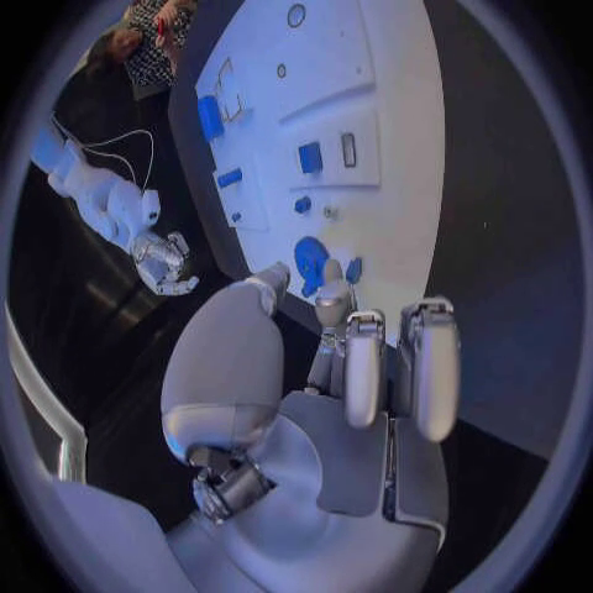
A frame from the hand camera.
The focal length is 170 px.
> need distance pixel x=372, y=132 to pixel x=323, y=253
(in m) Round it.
approx. 0.12 m
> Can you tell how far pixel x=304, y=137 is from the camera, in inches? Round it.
approx. 6 in
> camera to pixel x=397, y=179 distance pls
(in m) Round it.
approx. 0.11 m
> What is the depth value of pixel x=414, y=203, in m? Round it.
approx. 0.11 m
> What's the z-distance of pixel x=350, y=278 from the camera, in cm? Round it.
approx. 17 cm
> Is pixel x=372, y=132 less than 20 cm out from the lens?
yes
